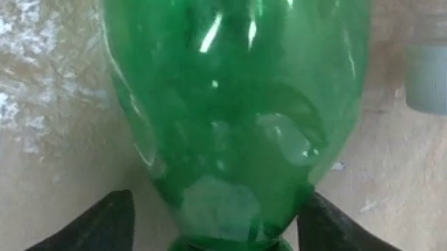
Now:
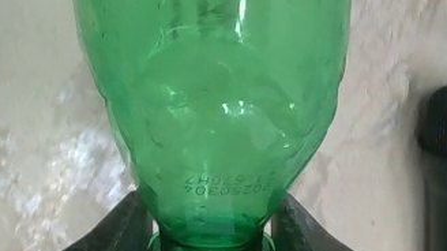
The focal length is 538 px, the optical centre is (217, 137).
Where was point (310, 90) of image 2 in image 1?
moved
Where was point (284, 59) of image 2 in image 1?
moved
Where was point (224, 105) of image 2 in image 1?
moved
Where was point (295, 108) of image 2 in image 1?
moved
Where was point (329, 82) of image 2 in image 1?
moved
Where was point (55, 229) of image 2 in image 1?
out of view
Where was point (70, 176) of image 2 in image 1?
out of view
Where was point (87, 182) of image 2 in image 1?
out of view
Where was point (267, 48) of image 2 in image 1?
moved
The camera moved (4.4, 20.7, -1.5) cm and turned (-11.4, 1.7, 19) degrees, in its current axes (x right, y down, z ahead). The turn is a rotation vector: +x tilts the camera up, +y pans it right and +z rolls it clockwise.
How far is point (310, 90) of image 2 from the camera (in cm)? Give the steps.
Match in image 1: it moved, so can't triangulate
Depth ≈ 10.6 cm
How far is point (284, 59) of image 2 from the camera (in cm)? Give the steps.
Match in image 1: it moved, so can't triangulate
Depth ≈ 9.9 cm
